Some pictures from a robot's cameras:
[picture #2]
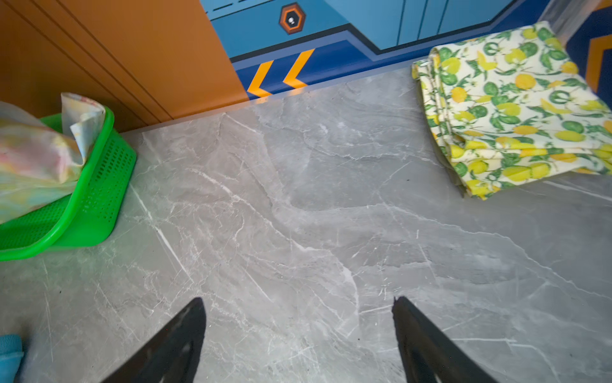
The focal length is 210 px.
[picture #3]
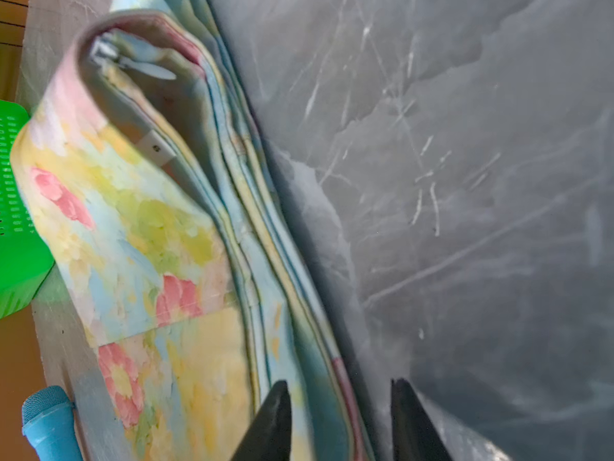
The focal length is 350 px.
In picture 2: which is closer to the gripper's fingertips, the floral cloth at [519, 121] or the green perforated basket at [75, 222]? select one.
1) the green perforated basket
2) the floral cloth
2
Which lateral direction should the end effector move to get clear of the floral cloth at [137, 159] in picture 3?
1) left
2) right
2
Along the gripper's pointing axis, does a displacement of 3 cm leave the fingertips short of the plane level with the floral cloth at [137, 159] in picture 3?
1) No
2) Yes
2
